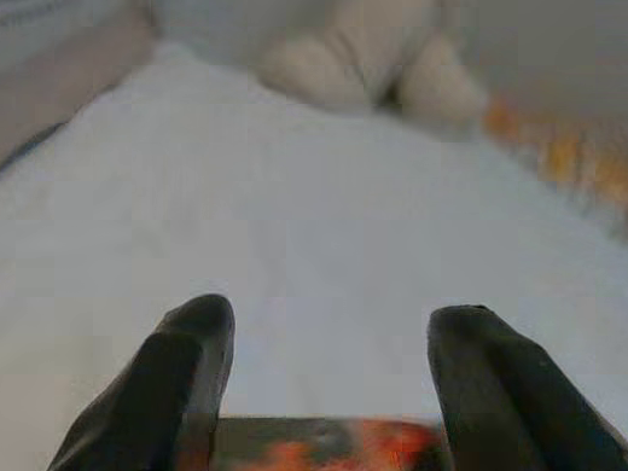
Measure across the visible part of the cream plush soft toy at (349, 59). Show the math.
Physical size ≈ 38.5 cm
Edges: (262, 59), (460, 59)
Apparent size = 460 - 262 = 198 px
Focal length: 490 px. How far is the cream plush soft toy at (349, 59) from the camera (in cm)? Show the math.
Distance from the camera = focal length × physical size / apparent size = 490 × 38.5 / 198 = 95.3 cm
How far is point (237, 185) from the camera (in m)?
0.52
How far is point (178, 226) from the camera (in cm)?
41.7
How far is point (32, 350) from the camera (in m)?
0.27
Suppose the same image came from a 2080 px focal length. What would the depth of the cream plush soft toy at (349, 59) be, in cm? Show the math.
Distance from the camera = focal length × physical size / apparent size = 2080 × 38.5 / 198 = 404.4 cm
